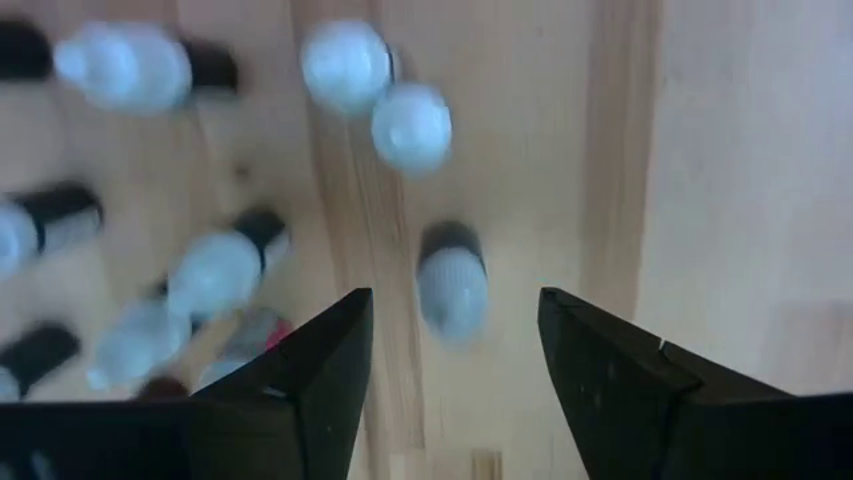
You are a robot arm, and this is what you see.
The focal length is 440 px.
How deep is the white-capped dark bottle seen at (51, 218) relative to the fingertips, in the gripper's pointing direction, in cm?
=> 1.9 cm
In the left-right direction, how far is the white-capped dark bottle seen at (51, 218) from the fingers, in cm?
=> left: 11.5 cm
